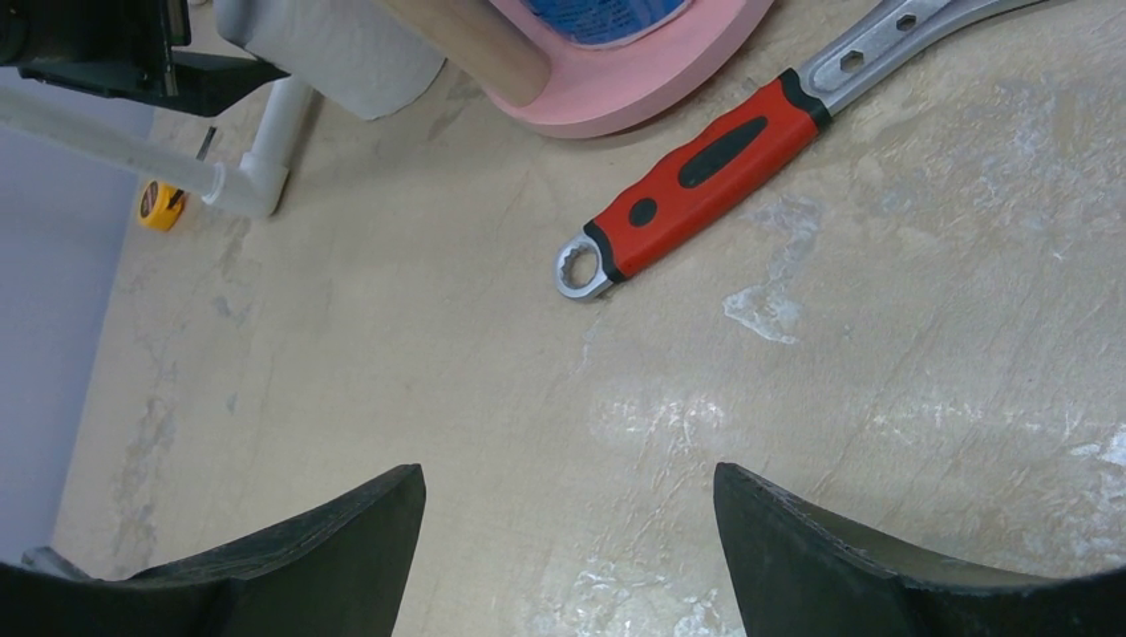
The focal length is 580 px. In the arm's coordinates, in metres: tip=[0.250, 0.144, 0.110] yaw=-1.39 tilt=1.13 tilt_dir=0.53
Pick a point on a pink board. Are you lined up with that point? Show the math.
Pink board: pixel (611, 85)
Spot straight below the gripper: (716, 474)
Offset right in the picture ~ -0.021 m
Offset up in the picture ~ 0.168 m
Picture right, in the arm's axes = (cos(yaw), sin(yaw)) = (cos(-1.39), sin(-1.39)) = (0.180, -0.984)
Picture up, in the arm's axes = (-sin(yaw), cos(yaw)) = (0.984, 0.180)
Move = offset right * picture right + offset up * picture up = -0.021 * (0.180, -0.984) + 0.168 * (0.984, 0.180) = (0.162, 0.051) m
New position = tip + move = (0.250, 0.144) + (0.162, 0.051) = (0.412, 0.195) m
Distance to move = sqrt(0.162**2 + 0.051**2) = 0.170 m
Lined up (within 0.02 m)? 0.170 >= 0.02, so no
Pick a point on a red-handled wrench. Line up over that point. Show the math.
Red-handled wrench: pixel (717, 169)
Spot straight below the gripper: (716, 474)
Offset right in the picture ~ 0.018 m
Offset up in the picture ~ 0.119 m
Picture right, in the arm's axes = (cos(yaw), sin(yaw)) = (cos(-1.39), sin(-1.39)) = (0.180, -0.984)
Picture up, in the arm's axes = (-sin(yaw), cos(yaw)) = (0.984, 0.180)
Move = offset right * picture right + offset up * picture up = 0.018 * (0.180, -0.984) + 0.119 * (0.984, 0.180) = (0.120, 0.004) m
New position = tip + move = (0.250, 0.144) + (0.120, 0.004) = (0.370, 0.148) m
Distance to move = sqrt(0.120**2 + 0.004**2) = 0.120 m
Lined up before the move (within 0.02 m)? 0.120 >= 0.02, so no
